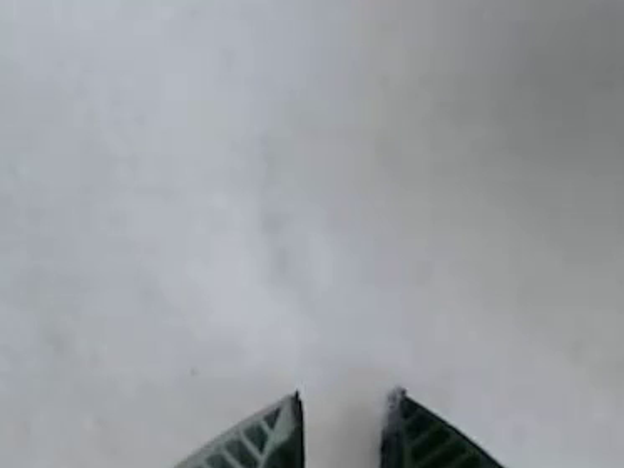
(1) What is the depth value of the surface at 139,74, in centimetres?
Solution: 16 centimetres
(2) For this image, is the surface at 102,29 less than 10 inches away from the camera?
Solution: Yes
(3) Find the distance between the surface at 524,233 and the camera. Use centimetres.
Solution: 13 centimetres
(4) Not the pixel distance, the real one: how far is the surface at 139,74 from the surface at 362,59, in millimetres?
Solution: 46 millimetres
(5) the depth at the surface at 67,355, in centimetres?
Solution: 16 centimetres
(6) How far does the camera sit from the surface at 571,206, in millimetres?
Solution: 131 millimetres
